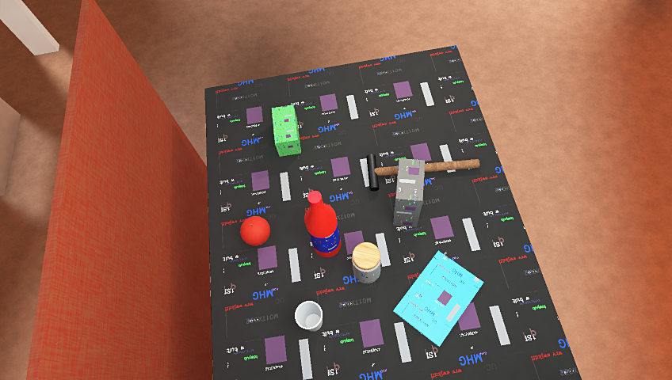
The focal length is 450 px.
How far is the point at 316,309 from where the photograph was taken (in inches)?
43.32

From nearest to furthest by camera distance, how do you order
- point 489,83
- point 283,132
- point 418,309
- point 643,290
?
point 418,309, point 283,132, point 643,290, point 489,83

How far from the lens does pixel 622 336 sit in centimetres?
183.3

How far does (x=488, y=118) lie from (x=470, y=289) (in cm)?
143.7

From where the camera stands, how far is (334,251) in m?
1.194

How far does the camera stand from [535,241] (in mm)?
2038

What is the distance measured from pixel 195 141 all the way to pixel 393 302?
165.6cm

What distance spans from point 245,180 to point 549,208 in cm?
148.5

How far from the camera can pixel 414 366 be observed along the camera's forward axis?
1078 millimetres

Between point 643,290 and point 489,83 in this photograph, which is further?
point 489,83

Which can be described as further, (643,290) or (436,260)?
(643,290)

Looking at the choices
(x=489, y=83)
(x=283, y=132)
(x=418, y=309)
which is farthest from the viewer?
(x=489, y=83)

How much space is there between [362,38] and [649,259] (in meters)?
1.846

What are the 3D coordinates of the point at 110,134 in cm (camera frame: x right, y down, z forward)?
(-56.9, -13.9, 113.3)

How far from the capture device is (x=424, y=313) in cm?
112.1

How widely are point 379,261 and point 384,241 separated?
0.483 feet

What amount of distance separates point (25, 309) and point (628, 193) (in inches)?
112.40

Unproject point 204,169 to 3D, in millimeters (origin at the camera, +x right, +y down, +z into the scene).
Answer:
(-563, -90, 1928)

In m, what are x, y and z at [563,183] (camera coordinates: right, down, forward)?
(1.093, -0.032, 2.154)

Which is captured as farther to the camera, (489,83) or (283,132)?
(489,83)

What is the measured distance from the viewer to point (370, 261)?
106.5cm

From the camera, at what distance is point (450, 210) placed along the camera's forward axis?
1249mm

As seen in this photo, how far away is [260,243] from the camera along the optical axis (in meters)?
1.207
